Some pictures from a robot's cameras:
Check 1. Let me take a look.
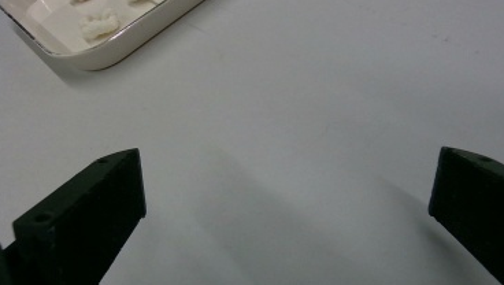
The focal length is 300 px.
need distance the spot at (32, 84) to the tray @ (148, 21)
~3.3 inches
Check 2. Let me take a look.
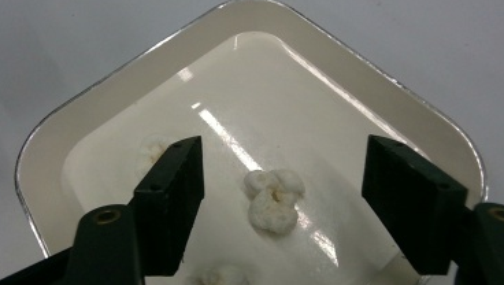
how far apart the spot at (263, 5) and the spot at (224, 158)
~3.3 inches
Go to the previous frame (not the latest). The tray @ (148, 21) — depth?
~7.0 inches
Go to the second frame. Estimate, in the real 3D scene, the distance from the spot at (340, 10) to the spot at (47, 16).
~7.5 inches
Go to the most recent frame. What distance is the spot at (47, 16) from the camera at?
~7.8 inches
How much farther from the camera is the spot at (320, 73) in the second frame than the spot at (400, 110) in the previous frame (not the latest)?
0.9 inches
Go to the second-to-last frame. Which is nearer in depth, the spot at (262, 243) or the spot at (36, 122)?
the spot at (262, 243)
